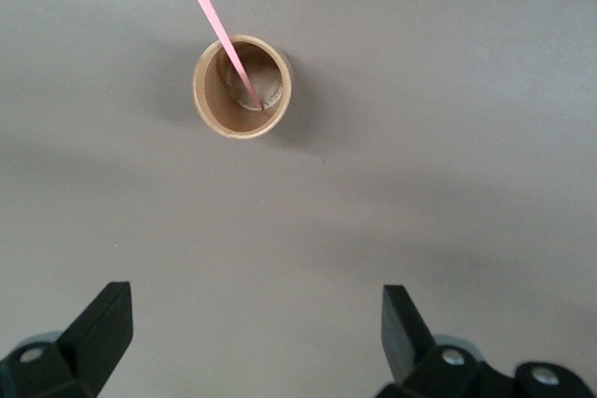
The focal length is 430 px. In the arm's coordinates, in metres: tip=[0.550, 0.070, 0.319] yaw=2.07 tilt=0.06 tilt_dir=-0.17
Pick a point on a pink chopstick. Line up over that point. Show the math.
Pink chopstick: at (204, 0)
Going straight down, the gripper lands at: (287, 145)
Gap right in the image ≈ -0.049 m
Gap up in the image ≈ 0.132 m
Image right, in the arm's axes = (cos(yaw), sin(yaw)) = (cos(2.07), sin(2.07)) = (-0.479, 0.878)
Image up, in the arm's axes = (-sin(yaw), cos(yaw)) = (-0.878, -0.479)
Move = gap right × image right + gap up × image up = -0.049 × (-0.479, 0.878) + 0.132 × (-0.878, -0.479) = (-0.092, -0.106) m
Goal = tip + move = (0.550, 0.070) + (-0.092, -0.106) = (0.458, -0.036) m
Length of the move = √((-0.092)² + (-0.106)²) = 0.140 m
Already lined up (within 0.02 m)? 0.140 ≥ 0.02, so no
